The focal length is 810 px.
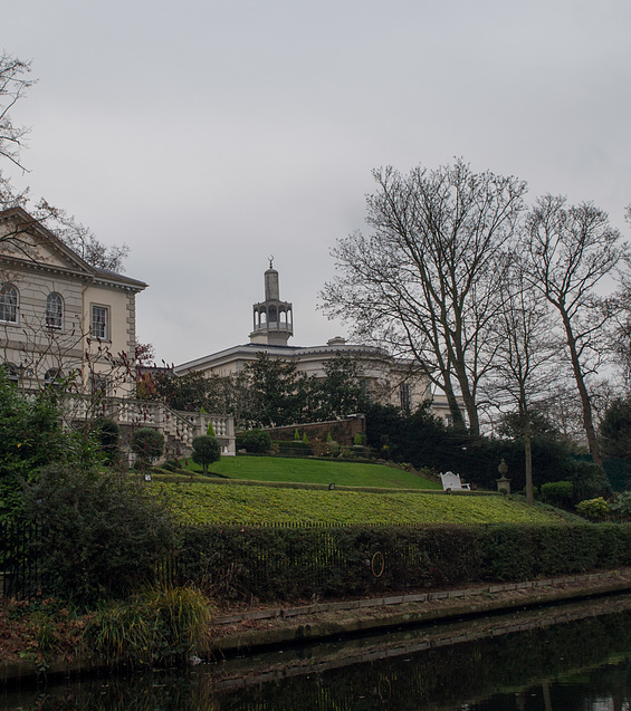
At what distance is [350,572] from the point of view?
585 inches

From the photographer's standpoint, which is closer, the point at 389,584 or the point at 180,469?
the point at 389,584

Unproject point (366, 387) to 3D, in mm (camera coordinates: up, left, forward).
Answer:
(-2010, -3186, 50379)

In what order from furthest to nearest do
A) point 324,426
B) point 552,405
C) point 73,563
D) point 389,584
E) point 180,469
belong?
point 324,426 > point 552,405 > point 180,469 > point 389,584 > point 73,563

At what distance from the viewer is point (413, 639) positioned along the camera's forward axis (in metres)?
13.3

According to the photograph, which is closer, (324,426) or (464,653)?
(464,653)

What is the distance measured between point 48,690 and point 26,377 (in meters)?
18.3

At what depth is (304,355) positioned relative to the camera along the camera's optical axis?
191 ft

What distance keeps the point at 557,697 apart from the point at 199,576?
19.3ft

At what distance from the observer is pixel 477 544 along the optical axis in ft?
58.3

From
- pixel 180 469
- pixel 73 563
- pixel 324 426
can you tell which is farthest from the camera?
pixel 324 426

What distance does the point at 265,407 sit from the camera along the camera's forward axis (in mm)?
45781

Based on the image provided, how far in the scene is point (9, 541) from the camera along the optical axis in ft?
37.5

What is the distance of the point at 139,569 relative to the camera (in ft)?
38.8

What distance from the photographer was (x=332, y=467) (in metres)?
32.1

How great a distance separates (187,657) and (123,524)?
2.06 metres

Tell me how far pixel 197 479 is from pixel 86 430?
7753 mm

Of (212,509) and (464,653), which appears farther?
(212,509)

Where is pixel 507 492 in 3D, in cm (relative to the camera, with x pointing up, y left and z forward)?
(-571, -798, 3376)

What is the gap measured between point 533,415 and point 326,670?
25476 millimetres

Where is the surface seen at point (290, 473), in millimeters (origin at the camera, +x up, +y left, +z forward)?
(-4118, 854, 28252)

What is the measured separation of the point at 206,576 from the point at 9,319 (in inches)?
885

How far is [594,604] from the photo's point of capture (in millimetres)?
18477
